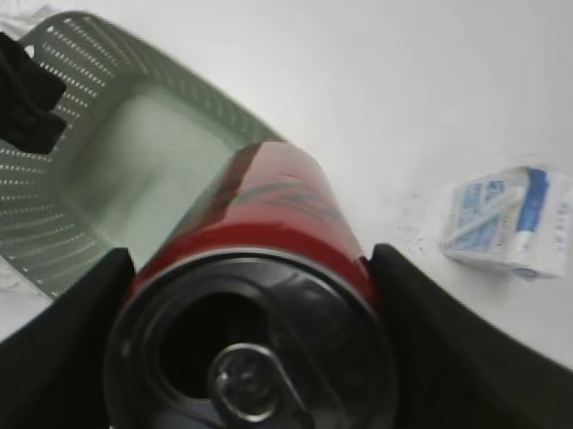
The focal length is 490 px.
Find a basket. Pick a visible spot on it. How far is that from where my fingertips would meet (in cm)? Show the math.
Where the fingertips would meet: pixel (252, 288), depth ≈ 12.1 cm
Basket: pixel (150, 134), depth ≈ 40.2 cm
Forward = object depth - fingertip depth = 40.2 - 12.1 = 28.1 cm
Right of the fingertips ≈ -8.7 cm
Down from the fingertips ≈ -6.8 cm
Straight-line distance = √(forward² + right² + down²) = √(28.1² + (-8.7)² + (-6.8)²) = 30.2 cm
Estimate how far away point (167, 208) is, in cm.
39.6
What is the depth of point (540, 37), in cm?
40.7
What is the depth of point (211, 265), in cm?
8.7
